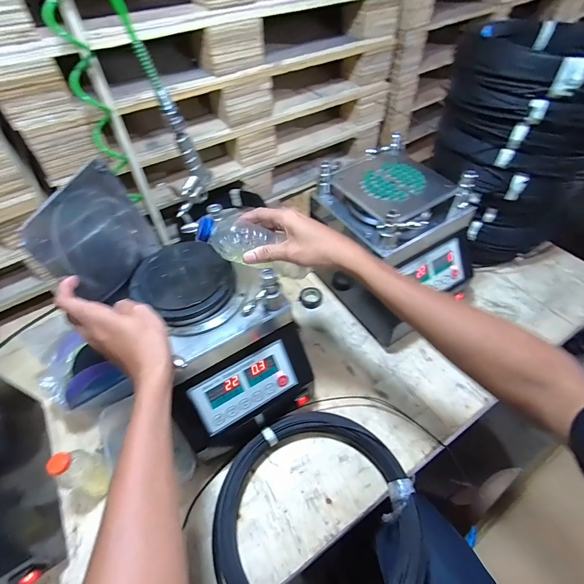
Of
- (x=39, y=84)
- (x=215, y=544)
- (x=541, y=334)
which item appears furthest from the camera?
(x=541, y=334)

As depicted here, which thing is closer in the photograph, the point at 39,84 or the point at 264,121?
the point at 39,84

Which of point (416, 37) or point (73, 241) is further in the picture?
point (416, 37)

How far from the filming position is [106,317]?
0.36 meters

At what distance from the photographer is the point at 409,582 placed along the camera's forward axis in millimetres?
431

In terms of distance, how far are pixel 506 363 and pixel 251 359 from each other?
1.077 ft

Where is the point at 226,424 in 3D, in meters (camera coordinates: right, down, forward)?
(-0.099, 0.201, 0.500)

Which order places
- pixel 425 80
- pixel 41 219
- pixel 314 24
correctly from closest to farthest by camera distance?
pixel 41 219 → pixel 314 24 → pixel 425 80

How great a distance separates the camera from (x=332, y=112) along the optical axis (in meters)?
1.23

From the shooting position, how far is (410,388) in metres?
0.64

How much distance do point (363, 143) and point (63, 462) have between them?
1240 mm

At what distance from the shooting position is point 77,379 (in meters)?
0.56

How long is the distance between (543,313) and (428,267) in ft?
1.14

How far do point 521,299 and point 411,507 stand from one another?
530mm

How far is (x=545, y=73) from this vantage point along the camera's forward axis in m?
0.50

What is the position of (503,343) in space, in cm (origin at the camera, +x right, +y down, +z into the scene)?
(21.5, 5.3, 33.6)

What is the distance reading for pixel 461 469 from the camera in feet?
3.91

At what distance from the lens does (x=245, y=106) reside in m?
0.88

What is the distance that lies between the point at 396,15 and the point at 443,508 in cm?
158.5

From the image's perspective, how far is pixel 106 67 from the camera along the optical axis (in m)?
0.70

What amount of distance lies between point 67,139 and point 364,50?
2.711ft

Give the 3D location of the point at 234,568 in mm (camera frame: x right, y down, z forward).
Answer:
(-82, 390, 464)
